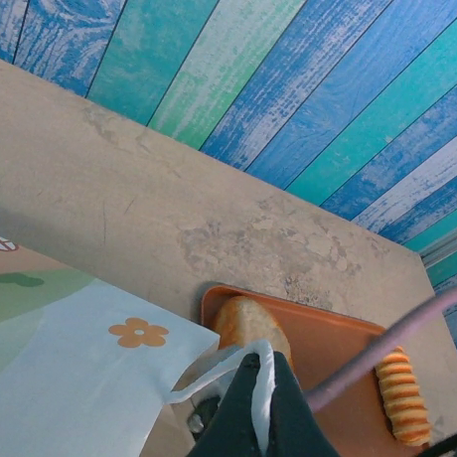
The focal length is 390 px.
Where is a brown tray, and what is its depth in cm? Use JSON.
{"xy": [324, 338], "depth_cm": 56.8}
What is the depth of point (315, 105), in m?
0.623
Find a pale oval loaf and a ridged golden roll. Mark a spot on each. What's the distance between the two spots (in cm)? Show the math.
Pale oval loaf: at (242, 323), depth ≈ 42.5 cm
Ridged golden roll: at (403, 402), depth ≈ 54.5 cm
Difference in the image plane ≈ 26.2 cm
Depth difference = 54.5 − 42.5 = 12.0 cm
Distance = √(difference in the image plane² + depth difference²) = √(26.2² + 12.0²) = 28.8 cm
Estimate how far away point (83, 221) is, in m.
0.436
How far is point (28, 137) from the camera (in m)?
0.451
